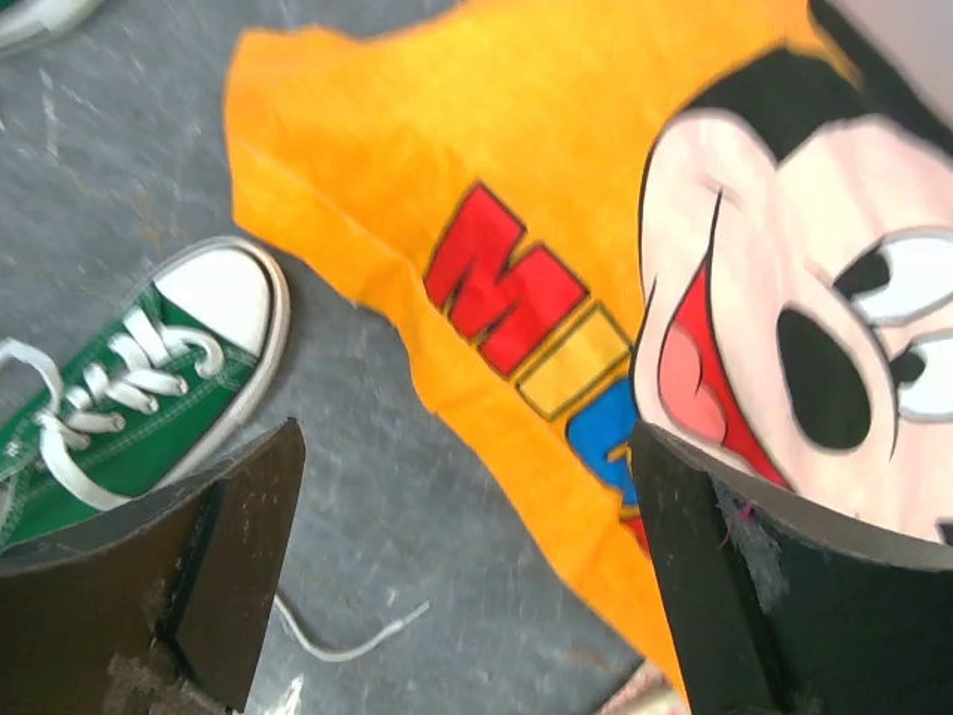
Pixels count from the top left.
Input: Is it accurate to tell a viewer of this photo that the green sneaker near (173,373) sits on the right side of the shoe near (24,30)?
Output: Yes
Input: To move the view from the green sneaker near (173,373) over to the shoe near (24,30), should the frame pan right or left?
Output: Left
